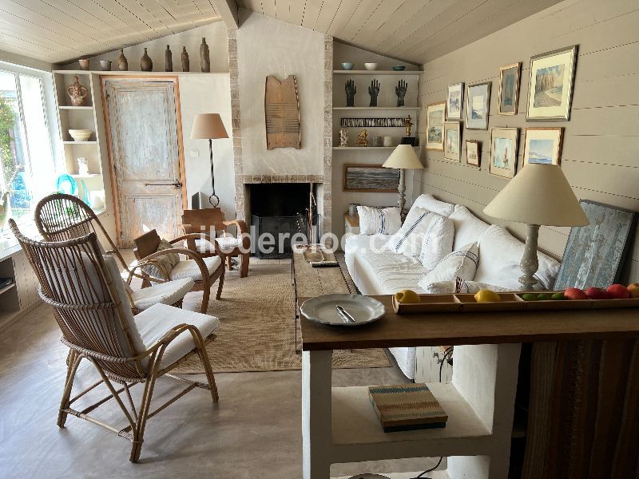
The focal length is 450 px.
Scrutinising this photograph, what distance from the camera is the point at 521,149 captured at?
10.3 feet

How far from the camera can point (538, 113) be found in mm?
2896

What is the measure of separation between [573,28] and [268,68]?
354 cm

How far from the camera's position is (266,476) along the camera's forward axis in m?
2.14

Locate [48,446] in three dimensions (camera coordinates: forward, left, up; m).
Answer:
(2.32, 1.38, -1.06)

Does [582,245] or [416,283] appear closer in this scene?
[582,245]

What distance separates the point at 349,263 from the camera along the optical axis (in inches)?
188

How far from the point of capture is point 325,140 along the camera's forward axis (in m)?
5.53

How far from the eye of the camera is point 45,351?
3312 mm

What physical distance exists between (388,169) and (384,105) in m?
0.79

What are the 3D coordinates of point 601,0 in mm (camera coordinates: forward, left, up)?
(2318, -1438, 1222)

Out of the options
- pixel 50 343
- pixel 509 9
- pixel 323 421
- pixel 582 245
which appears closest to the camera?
pixel 323 421

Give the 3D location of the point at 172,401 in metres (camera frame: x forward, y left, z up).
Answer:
(2.53, 0.82, -0.90)

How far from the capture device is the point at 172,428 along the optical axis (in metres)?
2.49

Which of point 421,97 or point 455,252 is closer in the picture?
point 455,252

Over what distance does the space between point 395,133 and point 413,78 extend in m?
0.68

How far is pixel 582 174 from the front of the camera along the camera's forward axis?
2.52 m

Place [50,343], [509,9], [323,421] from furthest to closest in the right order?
[50,343], [509,9], [323,421]

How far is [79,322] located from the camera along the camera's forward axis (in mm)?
2197

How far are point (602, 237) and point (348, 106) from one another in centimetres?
376

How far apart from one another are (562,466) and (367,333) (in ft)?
2.66

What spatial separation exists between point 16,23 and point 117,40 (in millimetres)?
1560
